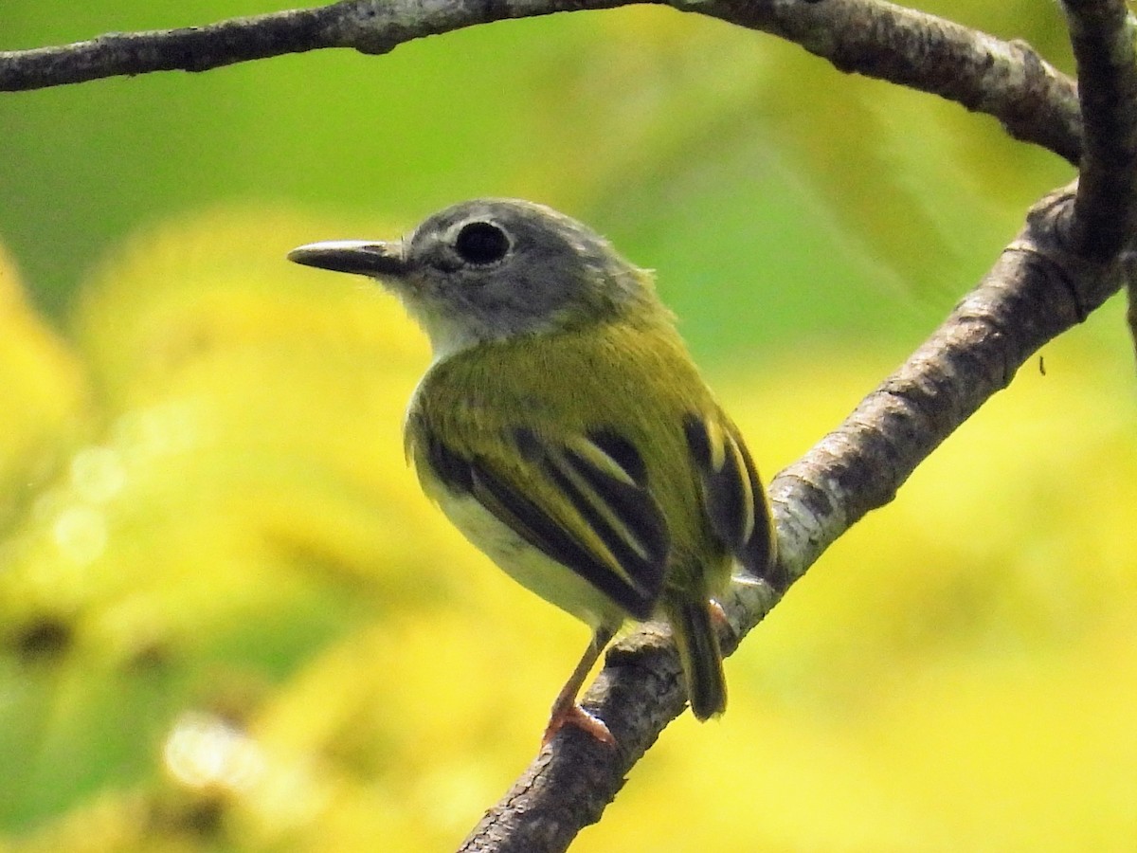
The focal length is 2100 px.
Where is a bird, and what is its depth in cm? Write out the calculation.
Position in the image: (574, 430)
Opposite edges: (438, 211), (724, 707)
Size in pixels = sqrt((724 - 438)^2 + (707 - 211)^2) = 573 px
Physical size: about 5.3 cm
Depth = focal length * physical size / size in pixels = 2100 * 5.3 / 573 = 19.4 cm
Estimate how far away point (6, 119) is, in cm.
27.8
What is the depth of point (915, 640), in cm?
25.3
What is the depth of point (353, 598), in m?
0.230
